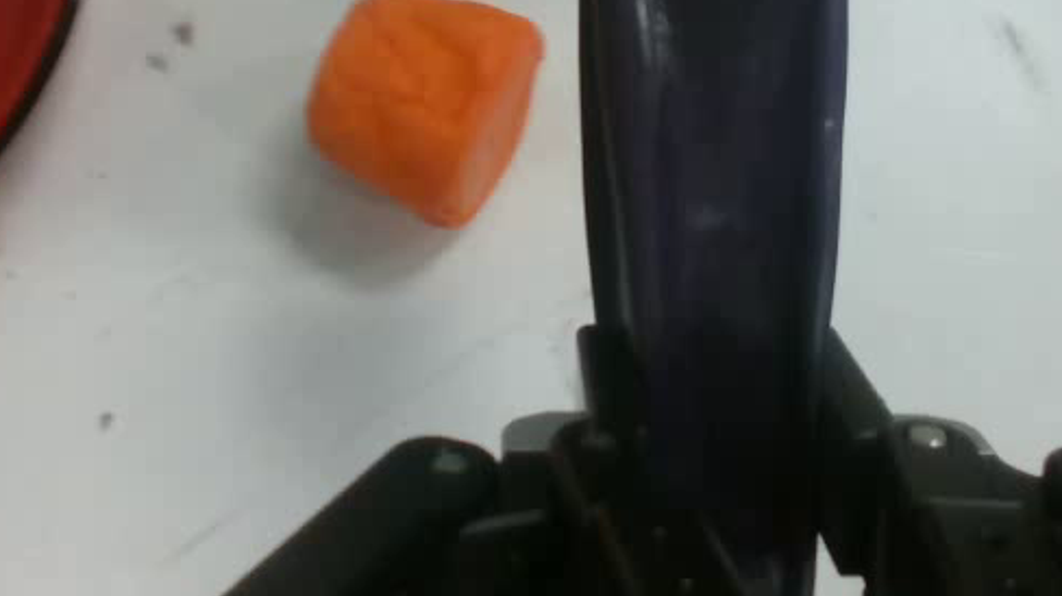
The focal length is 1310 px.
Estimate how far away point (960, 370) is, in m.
0.37
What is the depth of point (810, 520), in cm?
16.4
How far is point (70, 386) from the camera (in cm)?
36.7
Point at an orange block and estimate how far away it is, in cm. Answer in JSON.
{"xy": [423, 83], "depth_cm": 32.5}
